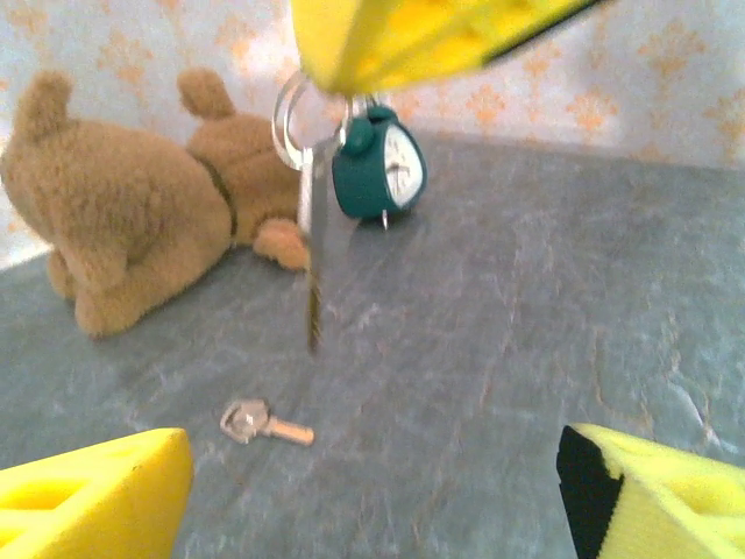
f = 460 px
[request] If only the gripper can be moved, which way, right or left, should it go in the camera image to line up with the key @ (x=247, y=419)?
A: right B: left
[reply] B
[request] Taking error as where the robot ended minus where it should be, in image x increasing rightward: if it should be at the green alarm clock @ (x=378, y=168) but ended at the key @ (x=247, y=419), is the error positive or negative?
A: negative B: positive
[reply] A
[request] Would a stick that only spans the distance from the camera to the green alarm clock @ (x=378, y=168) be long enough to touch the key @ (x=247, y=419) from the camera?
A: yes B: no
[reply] A
